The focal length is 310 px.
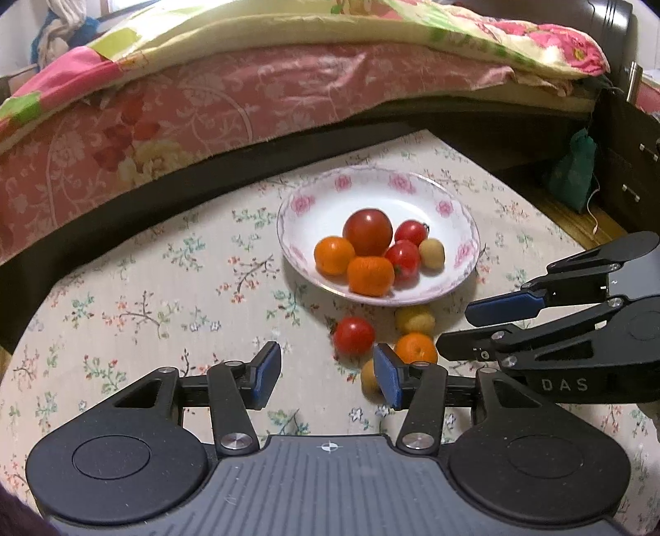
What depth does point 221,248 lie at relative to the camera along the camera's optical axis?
288mm

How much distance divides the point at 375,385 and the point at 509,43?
3.086 ft

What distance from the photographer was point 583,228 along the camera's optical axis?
2.494 feet

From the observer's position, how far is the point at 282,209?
0.893 ft

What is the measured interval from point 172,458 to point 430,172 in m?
0.402

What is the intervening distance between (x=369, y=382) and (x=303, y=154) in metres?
0.286

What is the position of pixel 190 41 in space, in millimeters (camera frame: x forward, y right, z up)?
(221, -141, 243)

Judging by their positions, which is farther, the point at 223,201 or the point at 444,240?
the point at 223,201

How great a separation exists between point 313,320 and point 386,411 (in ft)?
0.293

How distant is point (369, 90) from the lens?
0.343 metres

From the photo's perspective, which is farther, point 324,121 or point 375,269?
point 324,121

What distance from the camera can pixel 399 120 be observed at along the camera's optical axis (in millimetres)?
402

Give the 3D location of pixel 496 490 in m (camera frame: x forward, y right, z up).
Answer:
(0.038, 0.030, -0.038)

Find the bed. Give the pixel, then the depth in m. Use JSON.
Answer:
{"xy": [206, 103], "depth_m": 0.271}

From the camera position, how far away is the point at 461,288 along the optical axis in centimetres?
25.6

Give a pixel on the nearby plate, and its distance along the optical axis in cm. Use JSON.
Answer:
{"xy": [466, 231], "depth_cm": 26.2}

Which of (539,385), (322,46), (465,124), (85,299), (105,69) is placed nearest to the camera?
(539,385)

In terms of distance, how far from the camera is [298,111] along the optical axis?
318mm

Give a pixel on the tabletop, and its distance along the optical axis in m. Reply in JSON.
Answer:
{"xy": [124, 289], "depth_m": 0.253}

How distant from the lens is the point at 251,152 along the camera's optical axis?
12.80 inches
